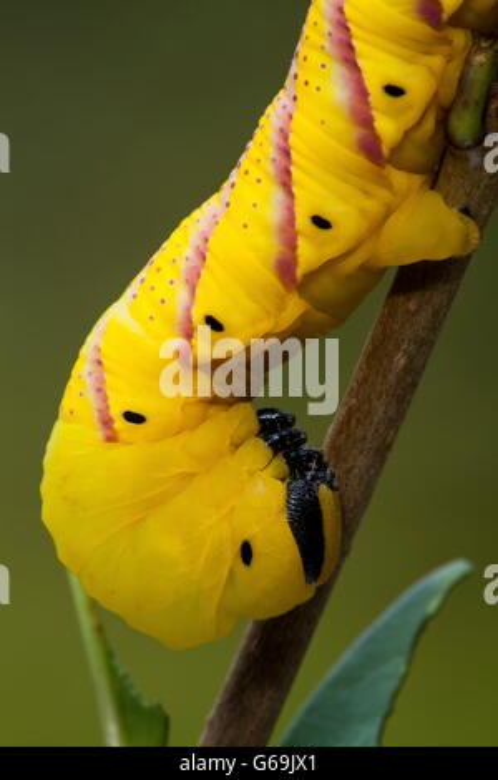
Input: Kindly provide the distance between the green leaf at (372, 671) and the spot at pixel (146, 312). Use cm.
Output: 4.0 cm
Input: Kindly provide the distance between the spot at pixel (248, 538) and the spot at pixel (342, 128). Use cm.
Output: 3.9 cm
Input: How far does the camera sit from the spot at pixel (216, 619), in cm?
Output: 19.6 cm
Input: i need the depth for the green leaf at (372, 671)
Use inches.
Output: 7.7 in
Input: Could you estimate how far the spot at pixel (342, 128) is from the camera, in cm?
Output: 18.7 cm
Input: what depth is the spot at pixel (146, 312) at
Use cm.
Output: 19.3 cm
